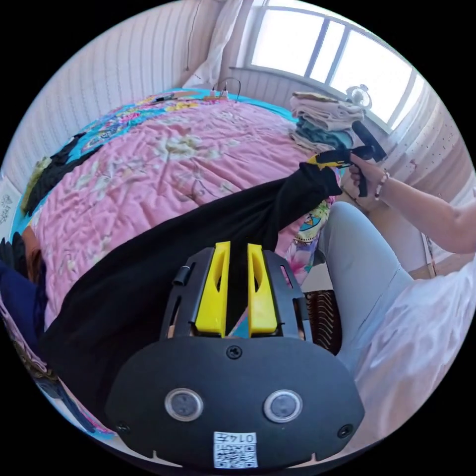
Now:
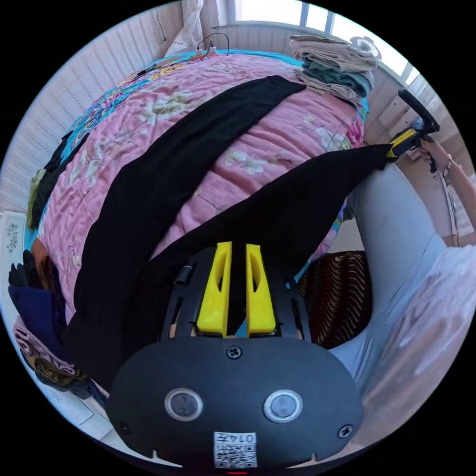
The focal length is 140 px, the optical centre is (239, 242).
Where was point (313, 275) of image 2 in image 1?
hidden
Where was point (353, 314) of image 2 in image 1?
[324, 343]
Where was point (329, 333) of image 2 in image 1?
hidden
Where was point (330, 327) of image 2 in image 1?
hidden
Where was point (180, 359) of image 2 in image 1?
on the gripper
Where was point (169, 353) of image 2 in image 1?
on the gripper
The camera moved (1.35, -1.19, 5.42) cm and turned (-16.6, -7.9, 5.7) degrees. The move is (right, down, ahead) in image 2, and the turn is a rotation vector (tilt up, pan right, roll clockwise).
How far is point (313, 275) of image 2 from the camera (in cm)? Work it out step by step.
Same point in image 1: hidden, so can't triangulate
Depth ~ 41.2 cm
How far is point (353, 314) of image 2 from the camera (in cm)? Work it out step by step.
Same point in image 1: (324, 343)
Lens distortion: too large to triangulate
Depth ~ 22.0 cm
